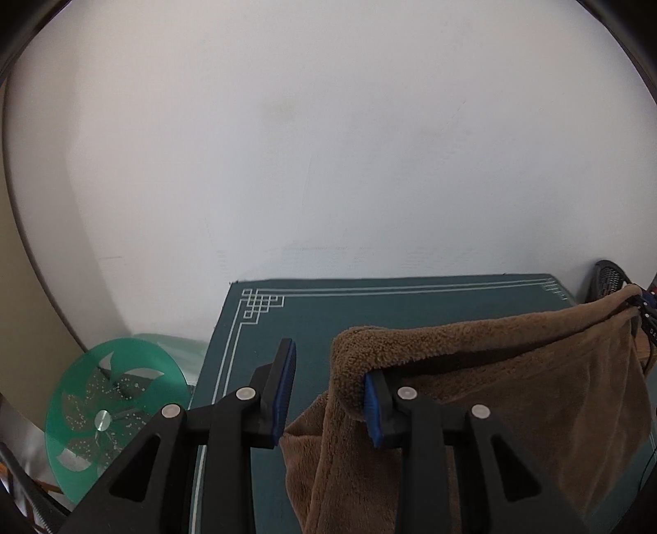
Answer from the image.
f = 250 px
(1) Camera distance of point column 191, row 95? (Unit: cm) Roughly is fine. Digits only.
Solution: 25
(2) how about point column 189, row 263, is it farther than 100 centimetres from the camera
Solution: No.
(3) Next: point column 337, row 75 or point column 469, row 298, which is closer to the camera?
Solution: point column 337, row 75
